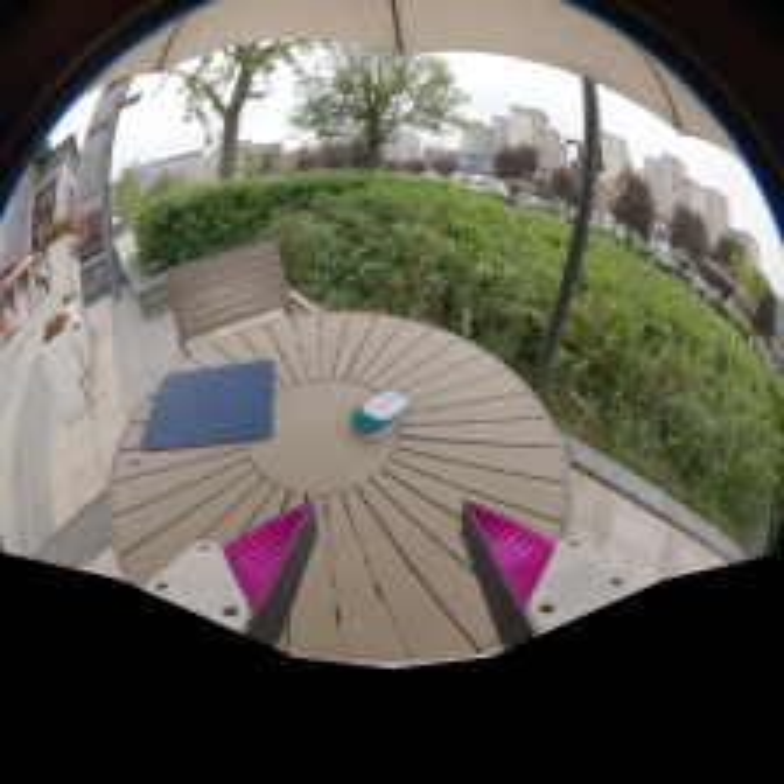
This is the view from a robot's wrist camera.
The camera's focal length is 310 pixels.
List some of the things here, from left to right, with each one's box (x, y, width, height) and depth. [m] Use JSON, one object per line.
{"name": "dark blue mouse pad", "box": [140, 360, 133, 92], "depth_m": 0.474}
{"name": "wooden slatted chair", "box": [164, 242, 137, 115], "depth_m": 1.002}
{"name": "teal and white mouse", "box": [350, 392, 60, 46], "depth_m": 0.462}
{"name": "black metal pole", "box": [532, 80, 66, 316], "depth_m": 0.947}

